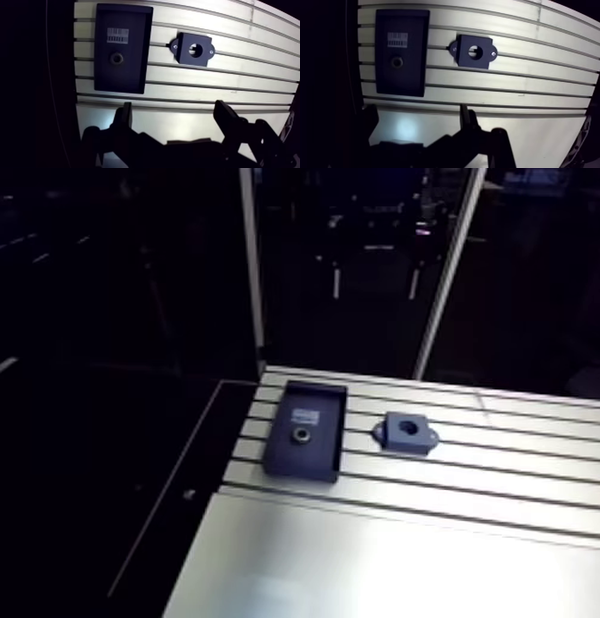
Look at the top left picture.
<question>How wide is the bearing located at (117,58) from the gripper's point of view? [inches]</question>
<answer>~1.3 inches</answer>
<question>the depth at the dark housing located at (184,50)? [inches]</question>
<answer>~15.4 inches</answer>
